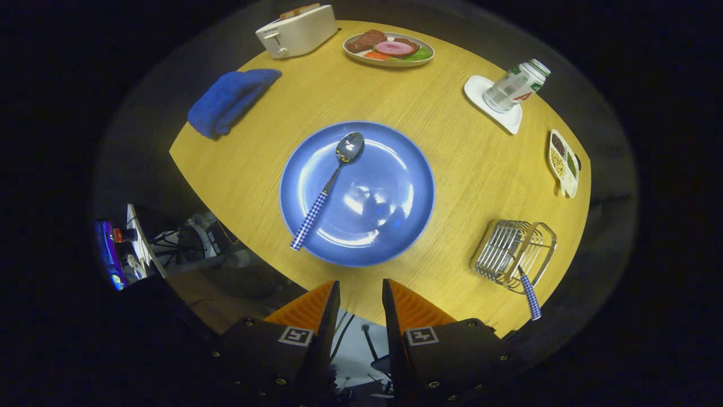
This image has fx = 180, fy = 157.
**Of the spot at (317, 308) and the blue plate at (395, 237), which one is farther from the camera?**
The blue plate at (395, 237)

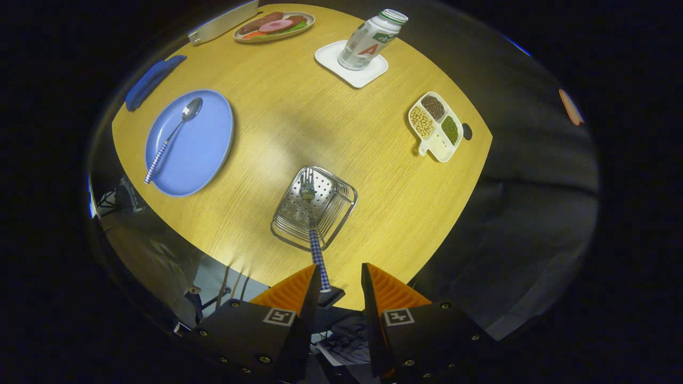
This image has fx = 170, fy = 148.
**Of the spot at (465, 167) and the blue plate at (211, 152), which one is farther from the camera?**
The spot at (465, 167)

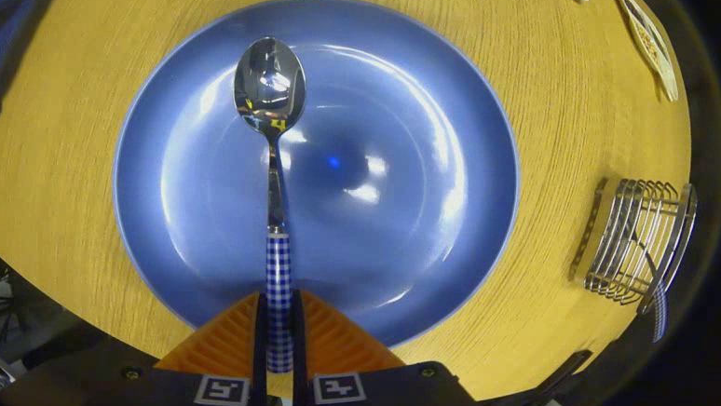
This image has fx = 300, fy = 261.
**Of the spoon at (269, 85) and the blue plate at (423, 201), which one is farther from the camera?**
The blue plate

